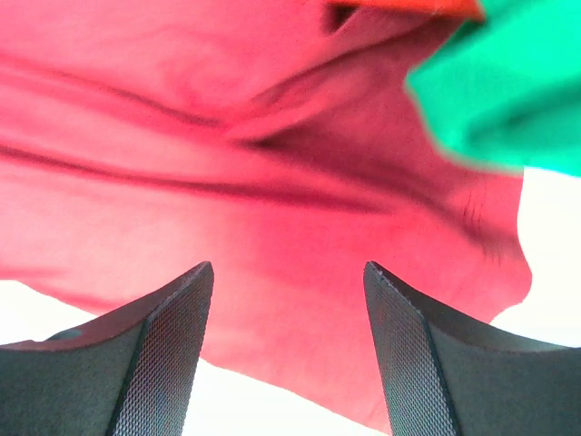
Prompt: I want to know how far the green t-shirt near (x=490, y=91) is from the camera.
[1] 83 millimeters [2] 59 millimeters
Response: 1

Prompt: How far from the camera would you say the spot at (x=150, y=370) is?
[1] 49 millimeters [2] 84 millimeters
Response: 2

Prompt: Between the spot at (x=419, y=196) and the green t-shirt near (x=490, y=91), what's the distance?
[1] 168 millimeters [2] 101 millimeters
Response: 2

